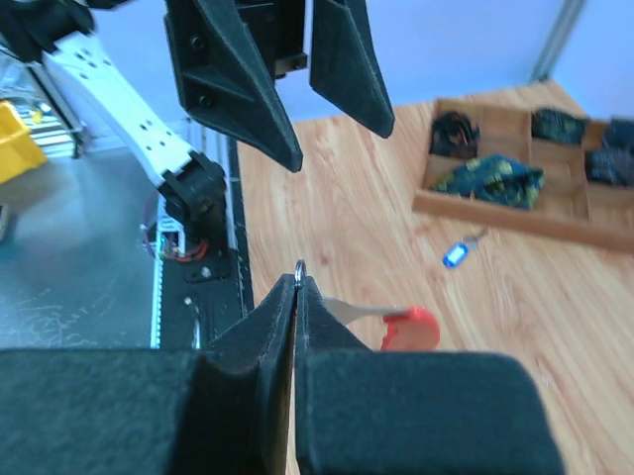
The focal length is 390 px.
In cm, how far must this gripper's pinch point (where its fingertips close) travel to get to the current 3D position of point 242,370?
10.8

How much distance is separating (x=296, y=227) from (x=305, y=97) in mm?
333

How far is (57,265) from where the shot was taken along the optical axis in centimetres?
61.8

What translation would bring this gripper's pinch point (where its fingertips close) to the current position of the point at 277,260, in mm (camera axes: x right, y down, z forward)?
(-50, 21, 457)

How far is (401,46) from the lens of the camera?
0.776 meters

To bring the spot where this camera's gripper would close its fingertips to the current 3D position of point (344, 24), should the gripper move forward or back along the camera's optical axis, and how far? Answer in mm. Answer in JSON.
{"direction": "forward", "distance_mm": 51}

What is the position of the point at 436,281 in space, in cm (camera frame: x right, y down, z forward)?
(18.2, 6.9, 57.1)

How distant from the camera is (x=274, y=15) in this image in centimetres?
21.0

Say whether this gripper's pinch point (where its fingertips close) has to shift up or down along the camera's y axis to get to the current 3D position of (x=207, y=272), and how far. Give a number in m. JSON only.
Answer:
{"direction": "down", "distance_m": 0.039}

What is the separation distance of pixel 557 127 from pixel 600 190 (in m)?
0.131

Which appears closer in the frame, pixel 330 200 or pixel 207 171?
pixel 207 171

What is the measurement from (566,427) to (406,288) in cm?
24.9

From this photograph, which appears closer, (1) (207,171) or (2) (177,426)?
(2) (177,426)

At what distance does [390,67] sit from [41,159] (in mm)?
731

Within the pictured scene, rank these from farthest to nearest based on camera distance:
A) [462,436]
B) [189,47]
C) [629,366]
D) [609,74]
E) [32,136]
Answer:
[32,136] → [609,74] → [629,366] → [189,47] → [462,436]

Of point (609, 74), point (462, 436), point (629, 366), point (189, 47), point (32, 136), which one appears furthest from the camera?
point (32, 136)

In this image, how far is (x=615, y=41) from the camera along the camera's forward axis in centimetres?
70.1

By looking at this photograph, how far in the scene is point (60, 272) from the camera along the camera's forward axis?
1.998 feet

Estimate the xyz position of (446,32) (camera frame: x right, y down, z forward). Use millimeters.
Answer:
(266, -409, 769)

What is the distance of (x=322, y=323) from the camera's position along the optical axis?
0.096 m

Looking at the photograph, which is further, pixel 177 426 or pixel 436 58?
pixel 436 58

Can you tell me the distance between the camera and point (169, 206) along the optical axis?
54.3 cm

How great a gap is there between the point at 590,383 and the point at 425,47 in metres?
0.661

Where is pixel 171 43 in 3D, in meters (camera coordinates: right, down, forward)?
(-0.069, -0.093, 0.186)

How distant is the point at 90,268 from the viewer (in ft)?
2.007

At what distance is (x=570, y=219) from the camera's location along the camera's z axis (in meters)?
0.567

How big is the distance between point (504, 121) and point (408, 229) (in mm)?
312
